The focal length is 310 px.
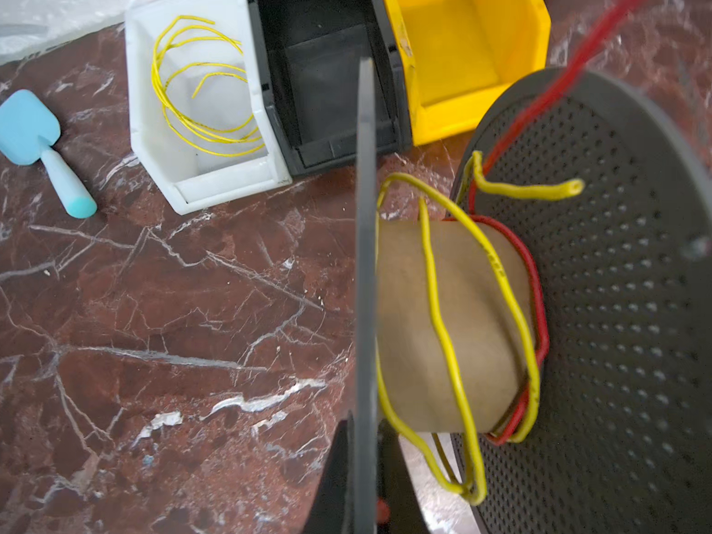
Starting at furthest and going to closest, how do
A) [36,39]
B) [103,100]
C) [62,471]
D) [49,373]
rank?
[36,39] > [103,100] > [49,373] > [62,471]

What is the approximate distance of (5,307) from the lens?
0.361m

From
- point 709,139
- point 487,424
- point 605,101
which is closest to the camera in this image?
point 605,101

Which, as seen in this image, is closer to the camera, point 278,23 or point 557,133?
point 557,133

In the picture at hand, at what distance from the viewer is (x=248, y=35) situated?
28.0cm

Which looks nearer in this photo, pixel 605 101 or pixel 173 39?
pixel 605 101

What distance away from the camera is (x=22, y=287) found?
363 millimetres

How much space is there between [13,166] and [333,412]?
0.480 meters

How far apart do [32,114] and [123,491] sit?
1.365ft

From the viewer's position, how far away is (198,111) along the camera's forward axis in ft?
1.166

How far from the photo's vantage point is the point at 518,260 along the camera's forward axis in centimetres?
11.1

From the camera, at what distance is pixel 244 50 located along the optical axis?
0.278 meters

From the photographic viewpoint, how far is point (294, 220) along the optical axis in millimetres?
328

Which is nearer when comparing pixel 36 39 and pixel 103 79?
pixel 103 79

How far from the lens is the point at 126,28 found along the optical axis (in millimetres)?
302

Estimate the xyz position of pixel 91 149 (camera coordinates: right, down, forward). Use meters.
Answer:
(-0.319, -0.133, 0.383)

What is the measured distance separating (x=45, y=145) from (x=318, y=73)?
33.7cm

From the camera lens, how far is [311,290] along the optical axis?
0.312 metres

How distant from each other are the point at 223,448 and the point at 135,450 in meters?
0.091

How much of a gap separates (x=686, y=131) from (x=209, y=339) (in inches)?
19.98

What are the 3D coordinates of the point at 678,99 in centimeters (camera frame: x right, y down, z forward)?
(32.0, -15.5, 29.1)

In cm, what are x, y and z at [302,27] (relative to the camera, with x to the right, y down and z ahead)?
(-5.9, -25.0, 34.4)

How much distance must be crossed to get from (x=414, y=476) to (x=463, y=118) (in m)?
0.304
